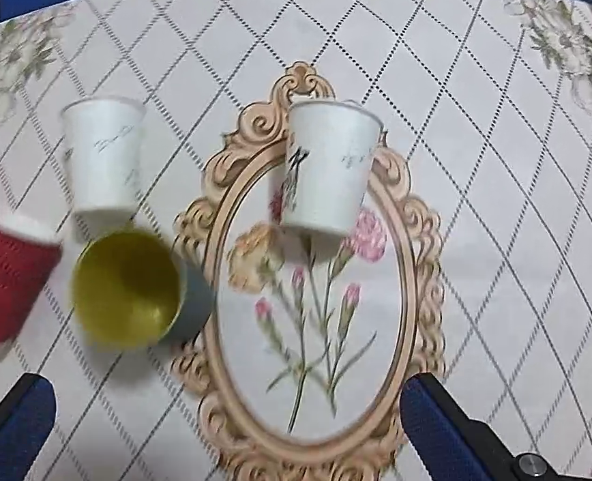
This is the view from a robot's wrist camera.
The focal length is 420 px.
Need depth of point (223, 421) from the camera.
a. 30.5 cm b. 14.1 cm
a.
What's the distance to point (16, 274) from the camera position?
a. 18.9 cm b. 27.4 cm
b.
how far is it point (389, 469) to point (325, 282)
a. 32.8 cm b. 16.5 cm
b.
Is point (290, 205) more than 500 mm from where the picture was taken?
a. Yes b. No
b.
